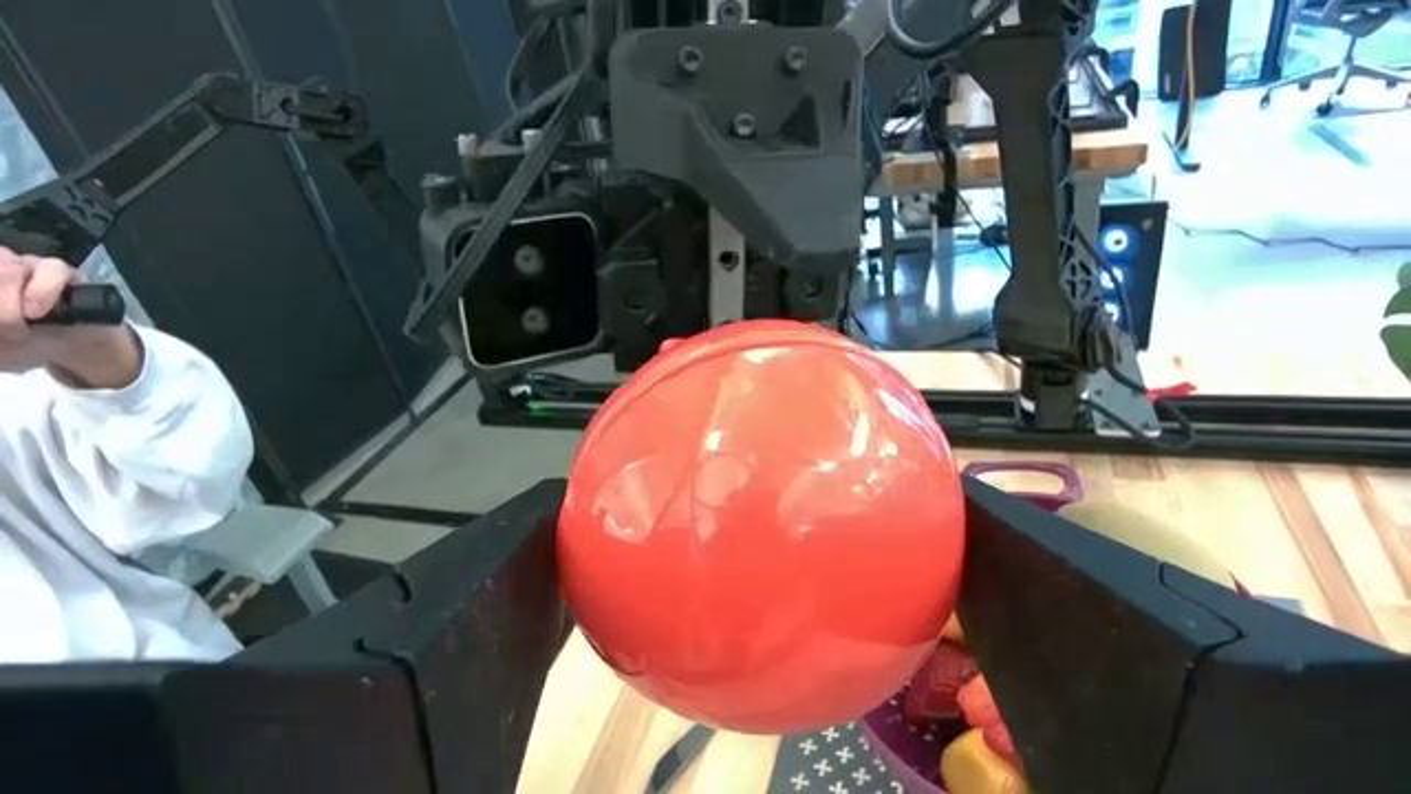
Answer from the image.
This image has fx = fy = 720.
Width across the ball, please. 2.0 in
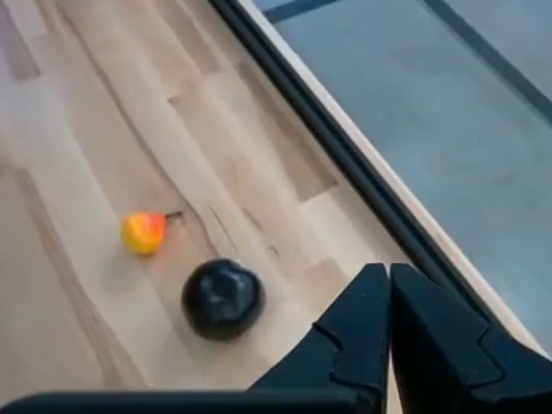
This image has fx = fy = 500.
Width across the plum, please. 2.1 in
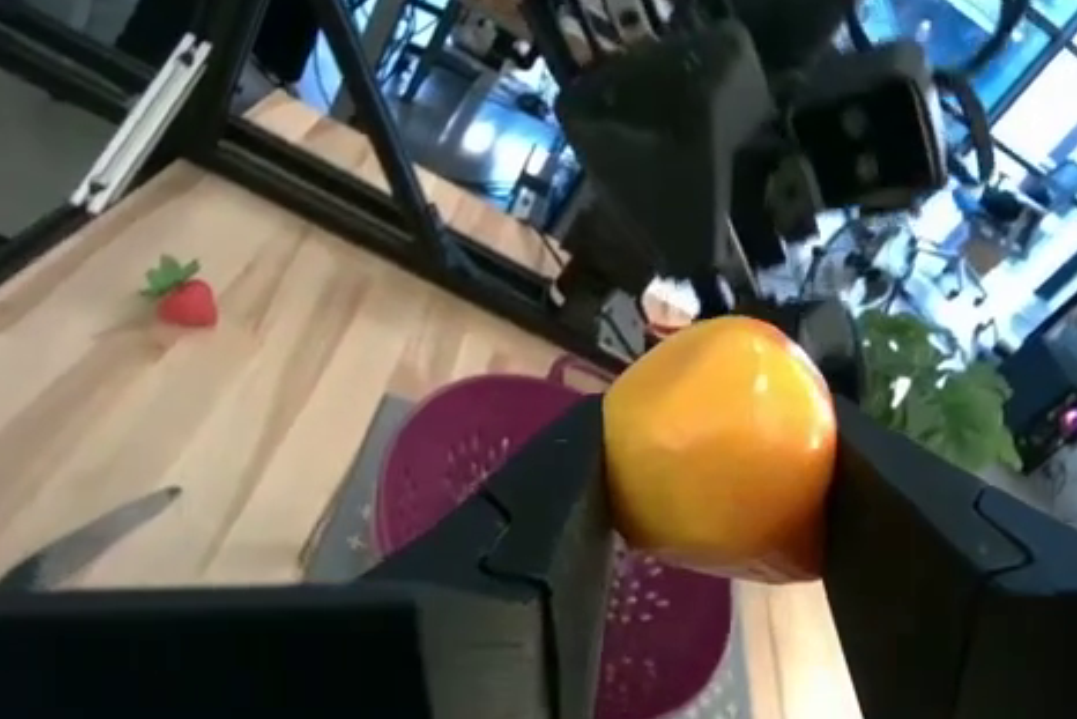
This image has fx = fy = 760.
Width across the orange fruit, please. 1.1 in
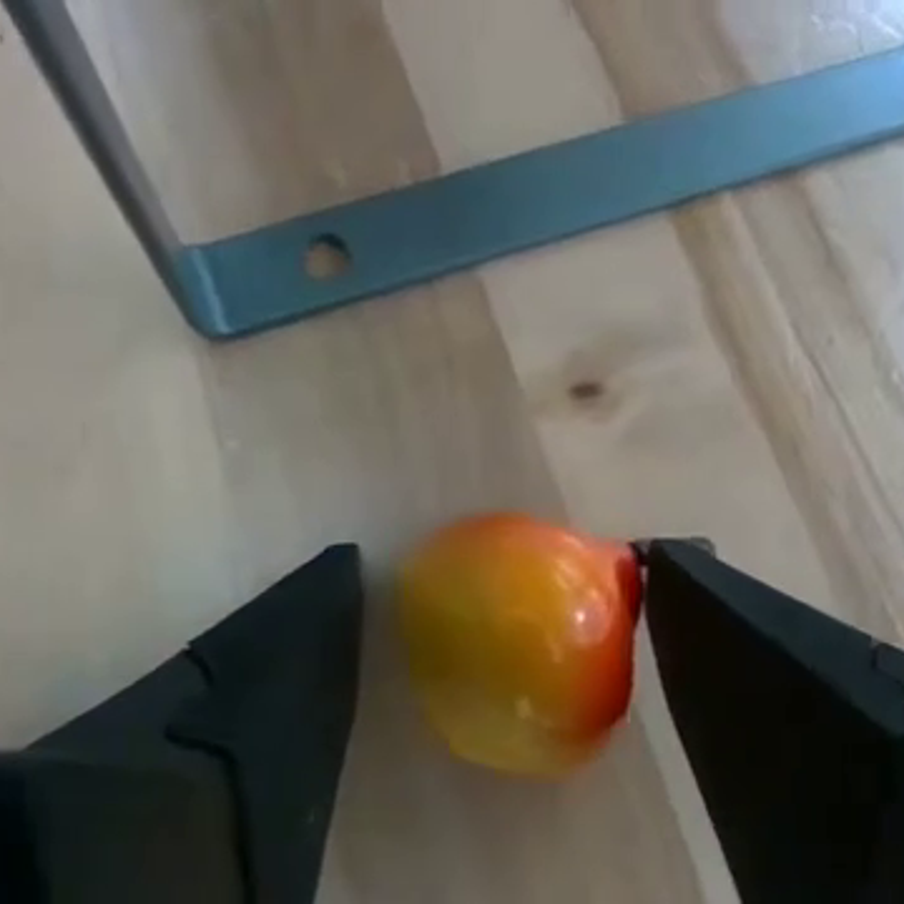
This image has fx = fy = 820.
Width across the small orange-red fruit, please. 1.1 in
